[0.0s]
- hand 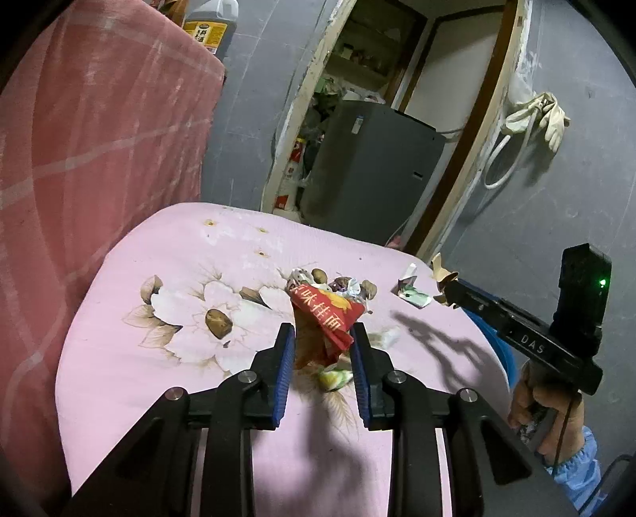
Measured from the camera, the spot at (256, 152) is 625 mm away.
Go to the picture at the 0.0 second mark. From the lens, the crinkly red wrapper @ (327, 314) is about 104 mm away.
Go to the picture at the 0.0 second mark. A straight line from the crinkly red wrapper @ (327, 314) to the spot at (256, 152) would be 655 mm long.
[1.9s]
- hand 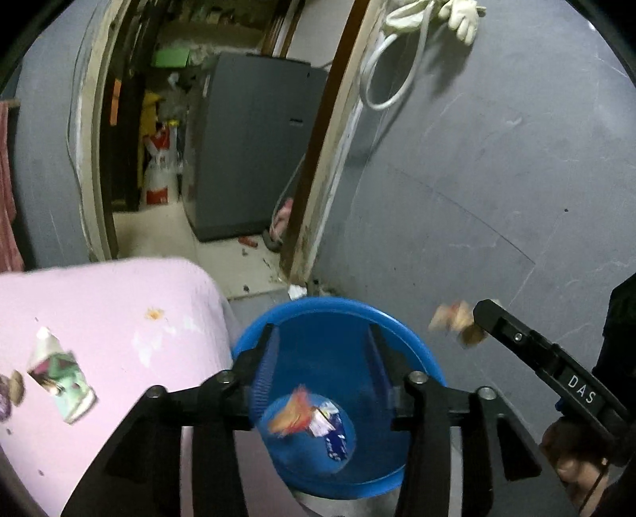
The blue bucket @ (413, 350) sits 316 mm from the camera.
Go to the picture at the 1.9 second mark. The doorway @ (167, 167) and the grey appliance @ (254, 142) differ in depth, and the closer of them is the grey appliance.
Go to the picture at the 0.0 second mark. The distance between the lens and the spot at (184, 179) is 419 mm.
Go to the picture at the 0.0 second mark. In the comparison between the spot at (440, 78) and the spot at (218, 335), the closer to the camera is the spot at (218, 335).
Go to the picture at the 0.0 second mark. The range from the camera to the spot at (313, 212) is 1406 mm.
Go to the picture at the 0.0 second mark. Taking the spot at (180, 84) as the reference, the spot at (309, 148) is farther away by 1316 mm.
